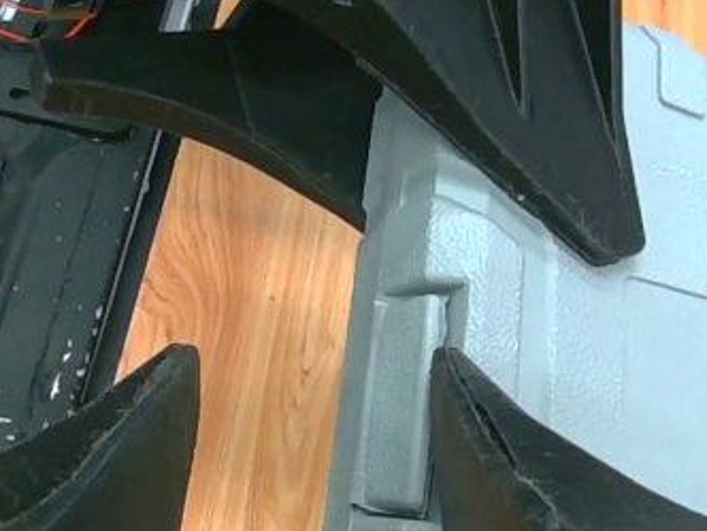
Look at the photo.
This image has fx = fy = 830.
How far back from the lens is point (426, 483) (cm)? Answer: ~14.3cm
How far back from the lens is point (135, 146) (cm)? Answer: ~39.8cm
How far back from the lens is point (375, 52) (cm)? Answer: ~14.6cm
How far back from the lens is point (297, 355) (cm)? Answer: ~37.3cm
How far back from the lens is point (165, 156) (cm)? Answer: ~39.9cm
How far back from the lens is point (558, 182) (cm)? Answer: ~15.7cm
